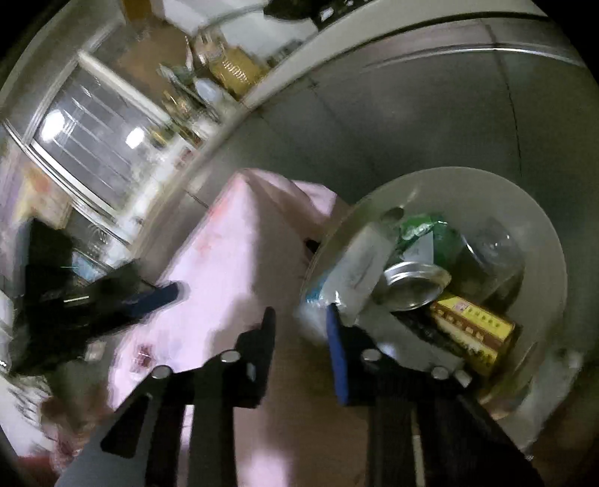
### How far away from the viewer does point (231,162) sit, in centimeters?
Estimated at 72.3 cm.

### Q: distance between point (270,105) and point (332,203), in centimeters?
Roughly 39.7 cm in a straight line.

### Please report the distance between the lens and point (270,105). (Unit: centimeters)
It's about 57.1 cm away.

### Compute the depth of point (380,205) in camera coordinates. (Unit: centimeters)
About 21.2 cm from the camera.

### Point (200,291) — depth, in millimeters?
Close to 292 mm.

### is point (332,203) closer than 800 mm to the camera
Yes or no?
yes

